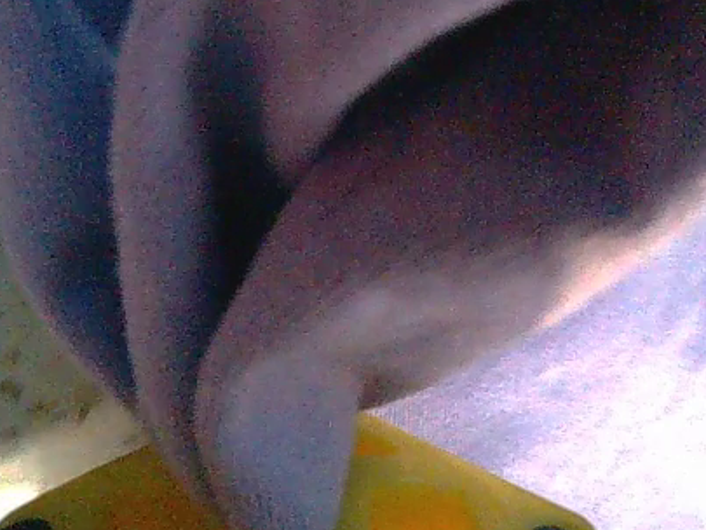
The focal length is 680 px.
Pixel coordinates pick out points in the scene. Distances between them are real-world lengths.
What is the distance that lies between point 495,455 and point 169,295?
3.69 inches

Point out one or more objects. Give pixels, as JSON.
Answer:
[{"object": "lavender cloth", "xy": [420, 135]}]

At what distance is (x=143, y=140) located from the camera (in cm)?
7.6

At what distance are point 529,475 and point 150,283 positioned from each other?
108 millimetres

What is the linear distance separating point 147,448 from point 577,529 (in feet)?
0.150

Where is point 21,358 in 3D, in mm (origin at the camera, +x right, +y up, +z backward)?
(-45, -13, -90)

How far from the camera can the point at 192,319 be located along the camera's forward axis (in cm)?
7.8

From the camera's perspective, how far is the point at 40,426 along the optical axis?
0.094 metres

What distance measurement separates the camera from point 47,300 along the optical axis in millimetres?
81

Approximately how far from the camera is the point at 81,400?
0.097 meters

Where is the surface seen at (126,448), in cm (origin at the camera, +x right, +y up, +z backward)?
(-3.5, -2.8, -10.5)

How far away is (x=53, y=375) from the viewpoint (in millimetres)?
93

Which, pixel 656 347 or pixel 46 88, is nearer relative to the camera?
pixel 46 88

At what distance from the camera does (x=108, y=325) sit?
0.083 meters

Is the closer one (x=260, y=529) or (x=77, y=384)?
(x=260, y=529)

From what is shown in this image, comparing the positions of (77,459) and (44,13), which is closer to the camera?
(44,13)

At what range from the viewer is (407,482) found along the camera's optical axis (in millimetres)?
74

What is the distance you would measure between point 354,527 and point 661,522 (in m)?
0.153
